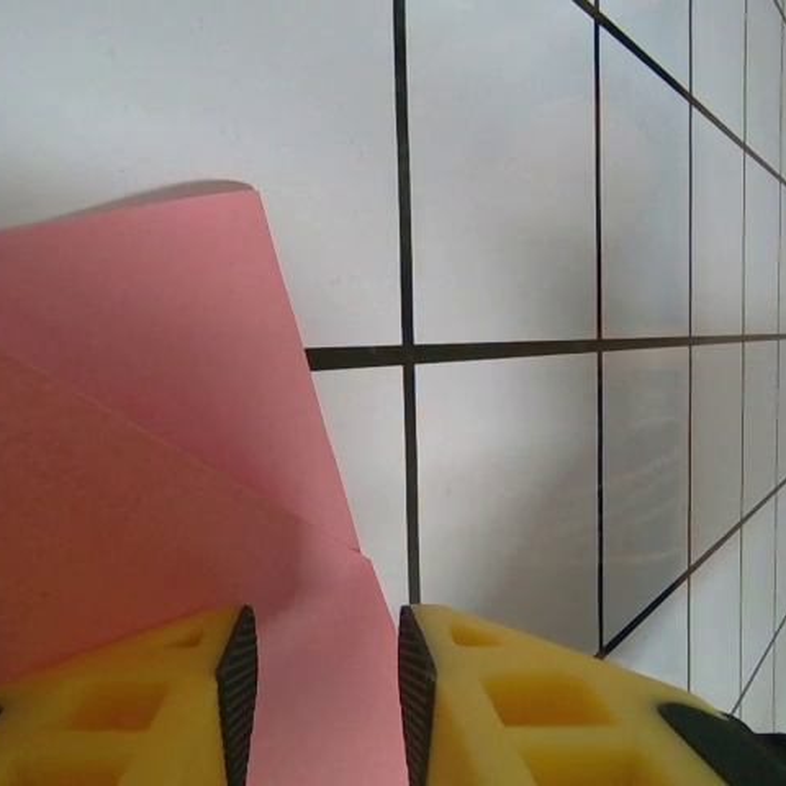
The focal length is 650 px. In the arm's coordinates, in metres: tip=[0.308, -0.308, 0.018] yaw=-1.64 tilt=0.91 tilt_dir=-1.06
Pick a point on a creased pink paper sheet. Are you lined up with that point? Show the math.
Creased pink paper sheet: pixel (35, 524)
Going straight down, the gripper lands at: (271, 613)
Error right in the picture ≈ -0.036 m
Error up in the picture ≈ 0.020 m
Picture right, in the arm's axes = (cos(yaw), sin(yaw)) = (cos(-1.64), sin(-1.64)) = (-0.069, -0.998)
Picture up, in the arm's axes = (-sin(yaw), cos(yaw)) = (0.998, -0.069)
Move = error right × picture right + error up × picture up = -0.036 × (-0.069, -0.998) + 0.020 × (0.998, -0.069) = (0.022, 0.035) m
Target = tip + move = (0.308, -0.308) + (0.022, 0.035) = (0.330, -0.273) m
Distance to move = √(0.022² + 0.035²) = 0.041 m
Lined up (within 0.02 m)? 0.041 ≥ 0.02, so no
